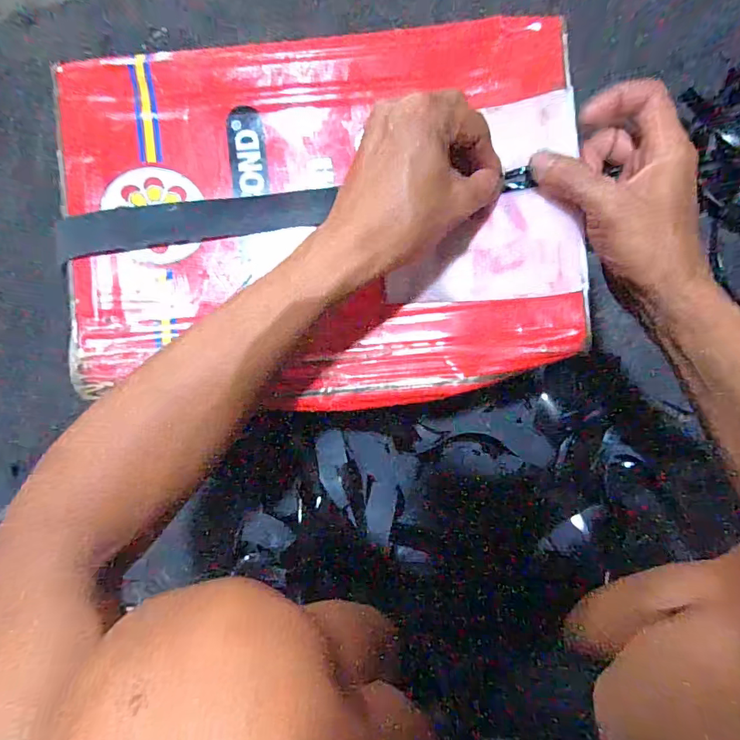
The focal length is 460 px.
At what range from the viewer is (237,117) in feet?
1.09

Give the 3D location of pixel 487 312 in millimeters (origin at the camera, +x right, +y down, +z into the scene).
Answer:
(82, -40, 320)

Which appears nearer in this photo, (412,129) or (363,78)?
(412,129)

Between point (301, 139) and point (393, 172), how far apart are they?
0.396 feet

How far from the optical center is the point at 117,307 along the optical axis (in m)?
0.32

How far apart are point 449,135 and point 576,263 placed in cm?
11.7

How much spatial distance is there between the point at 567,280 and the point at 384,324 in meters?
0.13

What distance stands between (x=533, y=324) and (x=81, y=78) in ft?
1.15

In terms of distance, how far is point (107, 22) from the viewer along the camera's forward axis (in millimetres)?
580

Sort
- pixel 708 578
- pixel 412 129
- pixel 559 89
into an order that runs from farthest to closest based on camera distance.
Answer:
pixel 559 89 → pixel 412 129 → pixel 708 578

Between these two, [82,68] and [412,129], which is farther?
[82,68]

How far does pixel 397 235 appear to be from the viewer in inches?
10.05

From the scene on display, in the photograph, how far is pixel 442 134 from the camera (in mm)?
255

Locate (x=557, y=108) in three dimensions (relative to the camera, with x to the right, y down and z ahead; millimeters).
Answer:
(125, -174, 306)

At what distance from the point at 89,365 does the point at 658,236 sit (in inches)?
14.30

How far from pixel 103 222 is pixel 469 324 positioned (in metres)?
0.26

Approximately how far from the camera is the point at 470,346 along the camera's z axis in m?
0.33

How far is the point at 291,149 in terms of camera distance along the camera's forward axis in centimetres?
33.4

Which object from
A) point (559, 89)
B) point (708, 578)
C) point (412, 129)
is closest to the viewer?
point (708, 578)

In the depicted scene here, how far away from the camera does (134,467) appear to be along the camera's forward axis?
24.2 cm

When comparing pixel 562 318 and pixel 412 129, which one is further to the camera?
pixel 562 318

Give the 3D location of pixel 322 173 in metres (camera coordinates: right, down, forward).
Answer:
(-0.034, -0.142, 0.335)

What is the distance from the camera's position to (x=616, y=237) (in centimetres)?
27.1
